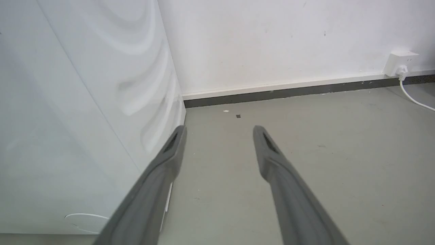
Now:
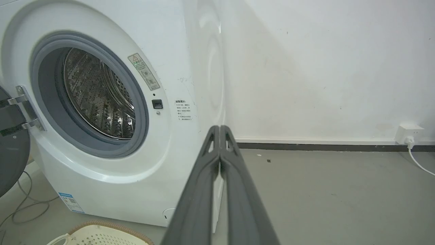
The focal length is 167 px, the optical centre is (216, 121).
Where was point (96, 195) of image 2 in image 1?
out of view
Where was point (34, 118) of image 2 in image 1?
out of view
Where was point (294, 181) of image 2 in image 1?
[273, 137]
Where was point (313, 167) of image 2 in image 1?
[294, 116]
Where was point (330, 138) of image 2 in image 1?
[311, 78]
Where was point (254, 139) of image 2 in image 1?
[218, 91]
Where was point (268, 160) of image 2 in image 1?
[238, 116]
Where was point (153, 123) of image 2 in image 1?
out of view
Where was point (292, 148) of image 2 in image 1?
[266, 97]
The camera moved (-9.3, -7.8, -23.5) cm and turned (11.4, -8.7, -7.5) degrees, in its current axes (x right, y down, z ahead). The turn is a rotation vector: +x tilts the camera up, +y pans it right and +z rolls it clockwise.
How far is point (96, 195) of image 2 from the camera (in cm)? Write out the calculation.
In image 1: out of view, so can't triangulate
Depth ≈ 57.1 cm
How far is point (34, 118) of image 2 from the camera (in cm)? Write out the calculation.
In image 1: out of view, so can't triangulate
Depth ≈ 47.5 cm
